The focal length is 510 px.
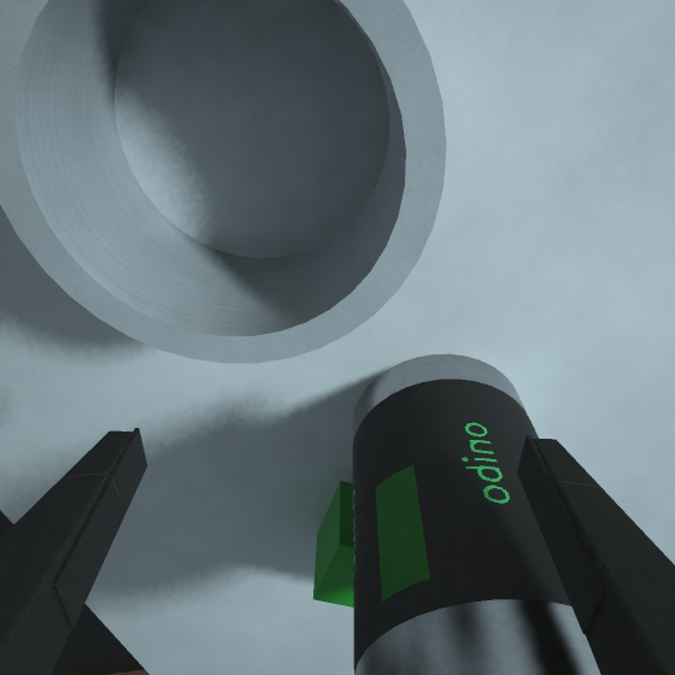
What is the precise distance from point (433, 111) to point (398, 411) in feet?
0.31

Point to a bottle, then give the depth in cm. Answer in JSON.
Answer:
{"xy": [452, 532], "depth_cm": 11.8}

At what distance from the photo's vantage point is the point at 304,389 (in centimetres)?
18.9

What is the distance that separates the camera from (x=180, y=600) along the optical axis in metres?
0.26

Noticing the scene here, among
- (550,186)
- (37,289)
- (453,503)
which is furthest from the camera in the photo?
(37,289)

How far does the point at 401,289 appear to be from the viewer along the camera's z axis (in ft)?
0.55

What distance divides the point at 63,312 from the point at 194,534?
4.63 inches

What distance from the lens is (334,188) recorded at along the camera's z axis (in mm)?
151

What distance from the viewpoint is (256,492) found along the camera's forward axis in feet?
0.71

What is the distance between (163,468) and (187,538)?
0.04 metres

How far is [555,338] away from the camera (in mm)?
176

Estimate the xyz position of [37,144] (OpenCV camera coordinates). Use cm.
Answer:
(-6.2, -4.0, 10.6)

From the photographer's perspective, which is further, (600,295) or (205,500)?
(205,500)

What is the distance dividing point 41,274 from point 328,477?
13.0cm

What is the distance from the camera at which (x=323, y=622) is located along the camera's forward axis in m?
0.27

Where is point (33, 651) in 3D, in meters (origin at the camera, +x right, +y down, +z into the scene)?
(-0.046, 0.047, 0.077)

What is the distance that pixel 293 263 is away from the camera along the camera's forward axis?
15.5 cm

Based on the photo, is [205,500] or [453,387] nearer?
[453,387]
